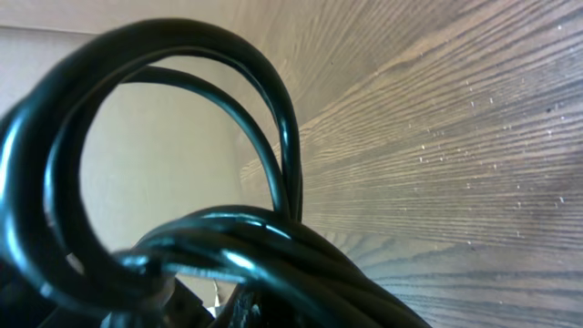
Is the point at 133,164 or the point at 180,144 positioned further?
the point at 180,144

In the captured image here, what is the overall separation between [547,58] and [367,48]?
0.161 metres

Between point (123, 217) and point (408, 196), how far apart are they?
2.470 feet

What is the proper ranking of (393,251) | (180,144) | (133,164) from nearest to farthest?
(393,251) < (133,164) < (180,144)

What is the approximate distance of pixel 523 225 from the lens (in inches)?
7.16

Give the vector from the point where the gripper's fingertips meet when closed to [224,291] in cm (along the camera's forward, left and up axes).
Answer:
(73.6, 18.2, -32.8)

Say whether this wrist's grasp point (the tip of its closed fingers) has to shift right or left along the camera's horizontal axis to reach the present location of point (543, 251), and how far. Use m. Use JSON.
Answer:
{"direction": "right", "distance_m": 0.151}

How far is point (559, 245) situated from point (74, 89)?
0.767 feet

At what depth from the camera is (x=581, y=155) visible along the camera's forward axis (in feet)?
0.501

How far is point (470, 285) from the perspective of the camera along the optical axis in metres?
0.219

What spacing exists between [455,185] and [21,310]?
0.262m

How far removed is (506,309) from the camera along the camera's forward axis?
0.196 meters

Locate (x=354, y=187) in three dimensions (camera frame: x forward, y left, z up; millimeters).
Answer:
(344, -76, -29)

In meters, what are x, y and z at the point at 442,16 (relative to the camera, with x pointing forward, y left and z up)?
(0.217, -0.114, 0.108)

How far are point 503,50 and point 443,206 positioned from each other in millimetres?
118

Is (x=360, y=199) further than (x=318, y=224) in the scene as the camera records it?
No

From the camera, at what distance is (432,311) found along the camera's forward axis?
0.256 metres

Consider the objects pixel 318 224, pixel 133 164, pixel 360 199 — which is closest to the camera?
pixel 360 199

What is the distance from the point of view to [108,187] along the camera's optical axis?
77.7cm

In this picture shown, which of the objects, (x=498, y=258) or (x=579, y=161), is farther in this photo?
(x=498, y=258)

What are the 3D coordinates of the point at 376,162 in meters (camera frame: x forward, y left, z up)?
(0.305, -0.090, 0.000)

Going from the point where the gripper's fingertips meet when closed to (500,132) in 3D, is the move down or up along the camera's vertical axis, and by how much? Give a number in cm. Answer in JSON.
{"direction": "up", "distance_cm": 5.4}

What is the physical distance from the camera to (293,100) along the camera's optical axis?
47.7 centimetres

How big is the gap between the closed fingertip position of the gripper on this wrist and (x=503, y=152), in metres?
0.171

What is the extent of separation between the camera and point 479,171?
0.204 metres

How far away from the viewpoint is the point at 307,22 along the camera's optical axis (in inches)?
16.07

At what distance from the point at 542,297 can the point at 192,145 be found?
2.777 ft
